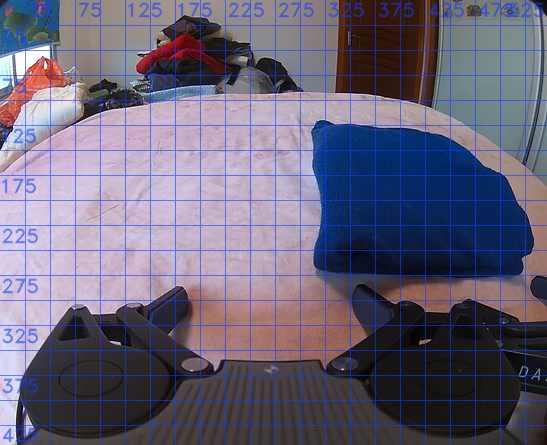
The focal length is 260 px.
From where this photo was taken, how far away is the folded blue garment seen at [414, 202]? The camera is 15.5 centimeters from the folded blue garment seen at [414, 202].
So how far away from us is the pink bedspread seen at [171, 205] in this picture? About 21.4 centimeters.
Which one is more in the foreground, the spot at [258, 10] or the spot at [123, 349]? The spot at [123, 349] sits closer.
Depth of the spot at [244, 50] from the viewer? It's about 181.4 centimeters away.
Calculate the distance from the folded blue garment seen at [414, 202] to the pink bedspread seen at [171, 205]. That's roughly 19.5 centimeters.
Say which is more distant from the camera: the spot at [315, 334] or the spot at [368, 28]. The spot at [368, 28] is further.
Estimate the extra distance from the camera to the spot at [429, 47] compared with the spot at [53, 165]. by 63.8 centimeters
